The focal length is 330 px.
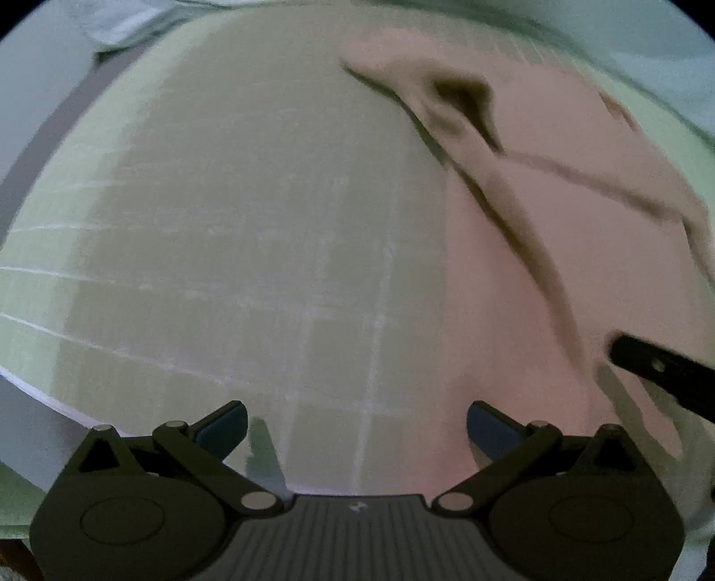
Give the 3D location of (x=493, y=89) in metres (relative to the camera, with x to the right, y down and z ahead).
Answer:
(0.130, -0.215, 0.238)

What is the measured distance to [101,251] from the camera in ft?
0.593

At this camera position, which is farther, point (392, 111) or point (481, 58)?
point (481, 58)

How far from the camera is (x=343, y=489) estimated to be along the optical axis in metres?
0.134

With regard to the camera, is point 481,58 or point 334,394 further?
point 481,58

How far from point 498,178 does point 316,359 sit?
0.151 metres

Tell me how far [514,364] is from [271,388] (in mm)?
121

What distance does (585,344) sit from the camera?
6.14 inches

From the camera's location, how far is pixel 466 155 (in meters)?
0.185

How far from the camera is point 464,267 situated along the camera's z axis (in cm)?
17.0

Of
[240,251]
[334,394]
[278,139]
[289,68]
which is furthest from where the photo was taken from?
[289,68]

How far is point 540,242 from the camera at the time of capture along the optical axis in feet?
0.566

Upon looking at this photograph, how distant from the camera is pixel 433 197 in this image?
0.613 ft

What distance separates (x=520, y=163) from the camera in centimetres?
20.2

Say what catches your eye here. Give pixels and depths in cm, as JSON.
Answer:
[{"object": "garment", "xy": [559, 250], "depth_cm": 17.6}, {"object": "mat", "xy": [224, 224], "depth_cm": 18.3}]

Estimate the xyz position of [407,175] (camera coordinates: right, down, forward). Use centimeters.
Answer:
(3.3, -8.9, 19.3)

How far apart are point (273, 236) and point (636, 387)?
0.239m

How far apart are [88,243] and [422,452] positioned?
0.262m
